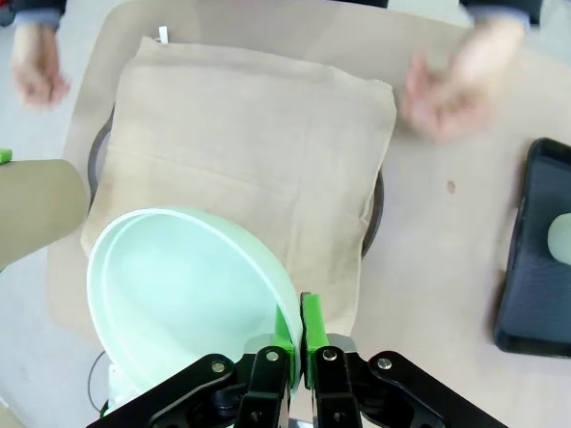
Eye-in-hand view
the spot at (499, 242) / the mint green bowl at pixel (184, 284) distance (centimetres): 40.5
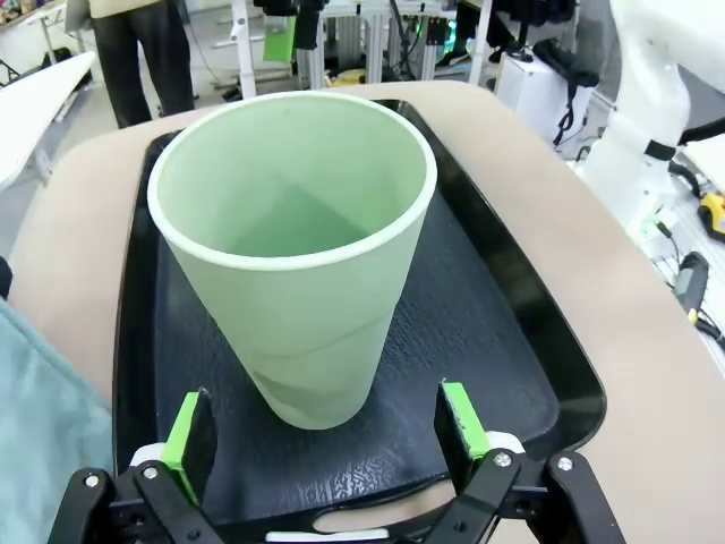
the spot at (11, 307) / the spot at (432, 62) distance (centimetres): 197.3
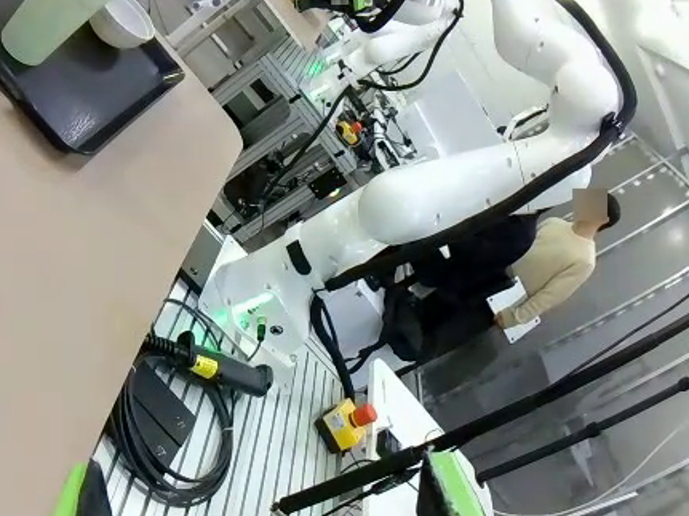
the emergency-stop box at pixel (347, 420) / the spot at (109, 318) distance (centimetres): 61.7
